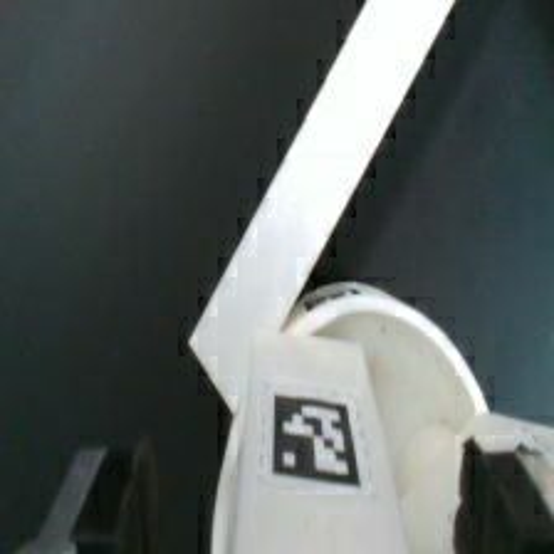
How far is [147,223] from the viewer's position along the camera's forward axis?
151mm

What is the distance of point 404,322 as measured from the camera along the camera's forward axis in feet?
0.412

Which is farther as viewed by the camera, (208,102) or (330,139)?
(208,102)

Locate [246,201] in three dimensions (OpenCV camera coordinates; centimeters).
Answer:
(-1.4, -1.6, 15.2)

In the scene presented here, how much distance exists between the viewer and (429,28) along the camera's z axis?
0.122 meters

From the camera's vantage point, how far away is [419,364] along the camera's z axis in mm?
145

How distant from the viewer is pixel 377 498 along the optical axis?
8.6 centimetres

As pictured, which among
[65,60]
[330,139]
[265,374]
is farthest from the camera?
[65,60]

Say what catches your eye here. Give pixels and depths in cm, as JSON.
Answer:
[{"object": "rail", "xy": [335, 174], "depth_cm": 12.3}, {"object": "white rectangular leg block", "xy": [317, 441], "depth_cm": 9.1}]

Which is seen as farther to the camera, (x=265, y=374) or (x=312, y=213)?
(x=312, y=213)

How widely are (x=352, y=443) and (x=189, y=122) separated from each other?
9.5 cm

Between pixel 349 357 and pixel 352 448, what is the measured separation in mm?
25

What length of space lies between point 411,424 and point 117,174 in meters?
0.124

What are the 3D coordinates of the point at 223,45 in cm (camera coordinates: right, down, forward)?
(-2.2, -4.9, 14.9)

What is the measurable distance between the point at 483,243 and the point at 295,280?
0.083 metres

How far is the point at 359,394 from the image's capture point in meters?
0.107

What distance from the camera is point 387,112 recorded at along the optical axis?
123mm

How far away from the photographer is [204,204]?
15.2 cm
